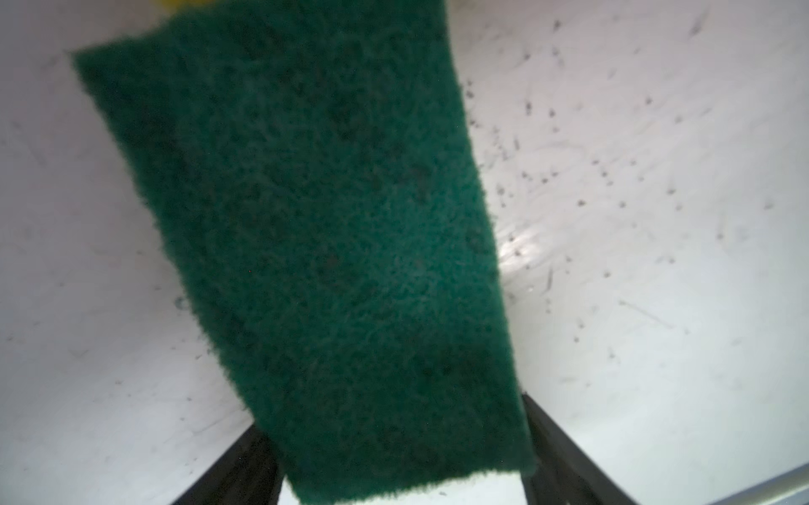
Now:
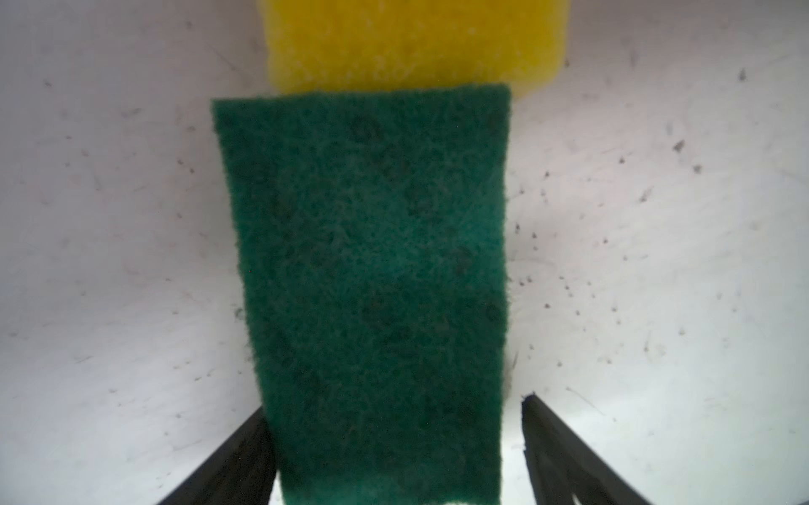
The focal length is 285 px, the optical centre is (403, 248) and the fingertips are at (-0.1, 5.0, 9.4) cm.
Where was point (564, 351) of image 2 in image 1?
[612, 256]
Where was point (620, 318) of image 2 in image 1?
[679, 203]
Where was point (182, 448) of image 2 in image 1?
[201, 431]
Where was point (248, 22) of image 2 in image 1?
out of view
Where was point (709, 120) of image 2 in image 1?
out of view
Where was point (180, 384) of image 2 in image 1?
[182, 365]
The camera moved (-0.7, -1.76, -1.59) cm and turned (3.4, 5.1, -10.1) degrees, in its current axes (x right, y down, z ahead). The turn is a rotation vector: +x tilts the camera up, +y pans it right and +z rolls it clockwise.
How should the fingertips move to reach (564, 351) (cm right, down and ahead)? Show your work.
Same point in image 1: (612, 256)
Lens distortion: small, but non-square pixels can throw off triangulation
Estimated depth ≈ 10.2 cm
Right of the camera ≈ 5.8 cm
Down from the camera ≈ 3.5 cm
Offset = (right, down, depth) − fingertips = (5.8, 3.5, 10.2) − (-0.1, 5.0, 9.4) = (5.9, -1.5, 0.8) cm
Would closing now pinch that exact spot? no
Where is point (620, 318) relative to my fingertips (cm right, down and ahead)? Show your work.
Same point in image 1: (679, 203)
Lens distortion: small, but non-square pixels can throw off triangulation
Estimated depth ≈ 10.0 cm
Right of the camera ≈ 7.6 cm
Down from the camera ≈ 2.3 cm
Offset = (right, down, depth) − fingertips = (7.6, 2.3, 10.0) − (-0.1, 5.0, 9.4) = (7.7, -2.7, 0.6) cm
Would closing now pinch that exact spot? no
